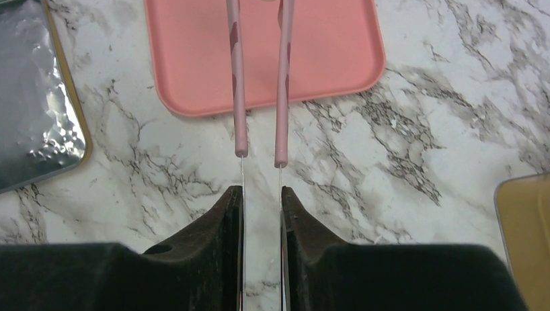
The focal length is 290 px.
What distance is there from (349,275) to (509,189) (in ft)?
1.08

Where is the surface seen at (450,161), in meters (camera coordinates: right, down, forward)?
(0.177, 0.006, 0.292)

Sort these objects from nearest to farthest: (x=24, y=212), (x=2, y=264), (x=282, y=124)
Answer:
1. (x=2, y=264)
2. (x=282, y=124)
3. (x=24, y=212)

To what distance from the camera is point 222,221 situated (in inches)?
3.73

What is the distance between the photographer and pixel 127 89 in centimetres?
27.9

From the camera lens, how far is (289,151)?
0.928ft

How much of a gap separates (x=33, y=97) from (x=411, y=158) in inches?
14.48

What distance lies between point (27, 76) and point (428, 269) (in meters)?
0.36

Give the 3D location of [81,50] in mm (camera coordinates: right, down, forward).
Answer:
(-188, -102, 279)

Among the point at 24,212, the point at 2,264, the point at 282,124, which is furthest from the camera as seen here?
the point at 24,212

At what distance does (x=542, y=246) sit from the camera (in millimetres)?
249

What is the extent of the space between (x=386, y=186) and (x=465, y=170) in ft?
0.28

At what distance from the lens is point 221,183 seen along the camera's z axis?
0.907 ft

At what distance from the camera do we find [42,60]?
27.2cm

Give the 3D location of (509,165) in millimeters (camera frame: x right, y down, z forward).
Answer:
(239, 10, 296)

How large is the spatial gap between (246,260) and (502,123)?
293 millimetres

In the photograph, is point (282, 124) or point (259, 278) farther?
point (259, 278)

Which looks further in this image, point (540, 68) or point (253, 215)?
point (540, 68)

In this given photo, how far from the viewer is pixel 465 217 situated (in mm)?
288

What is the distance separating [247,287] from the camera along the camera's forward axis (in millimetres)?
270

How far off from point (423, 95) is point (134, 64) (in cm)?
29.0

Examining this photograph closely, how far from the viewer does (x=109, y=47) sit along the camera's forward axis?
0.28m

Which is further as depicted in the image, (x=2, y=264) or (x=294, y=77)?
(x=294, y=77)
